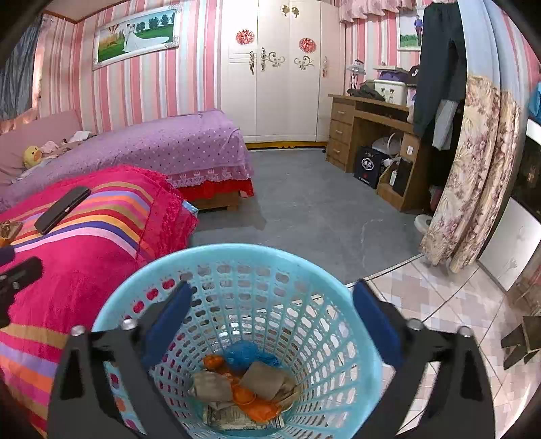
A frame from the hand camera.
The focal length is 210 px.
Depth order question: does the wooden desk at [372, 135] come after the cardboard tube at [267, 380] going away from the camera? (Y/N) Y.
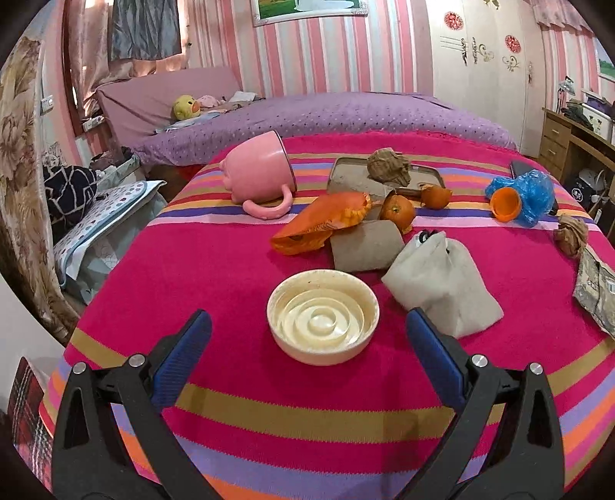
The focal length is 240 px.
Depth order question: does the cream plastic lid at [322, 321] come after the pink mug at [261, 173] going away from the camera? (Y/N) N.
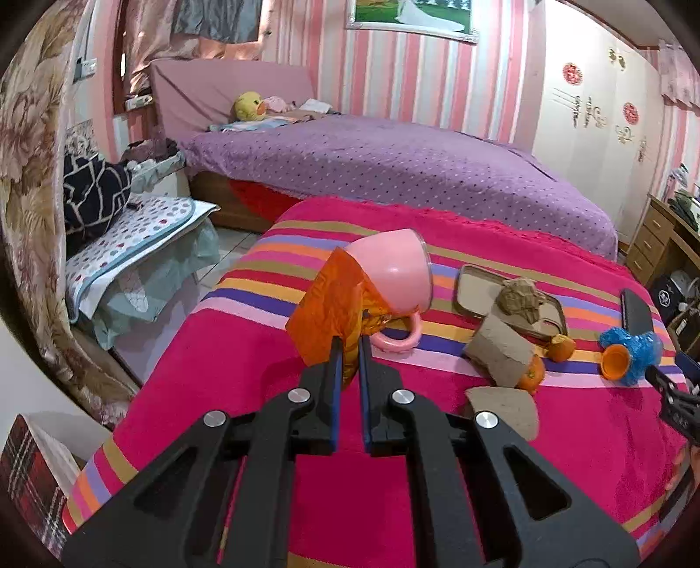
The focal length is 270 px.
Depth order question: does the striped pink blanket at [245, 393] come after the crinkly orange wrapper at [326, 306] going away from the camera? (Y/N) Y.
